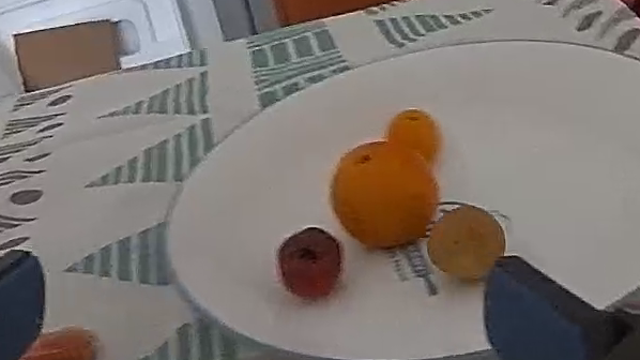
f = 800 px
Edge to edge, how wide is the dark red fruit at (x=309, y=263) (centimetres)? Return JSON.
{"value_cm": 2.3}

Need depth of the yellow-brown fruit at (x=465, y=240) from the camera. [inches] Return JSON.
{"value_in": 10.3}

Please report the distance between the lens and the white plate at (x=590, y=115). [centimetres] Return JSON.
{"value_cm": 30.9}

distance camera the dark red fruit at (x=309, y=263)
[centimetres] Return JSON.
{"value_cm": 27.4}

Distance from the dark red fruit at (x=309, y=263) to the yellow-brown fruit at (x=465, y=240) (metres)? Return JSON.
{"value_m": 0.054}

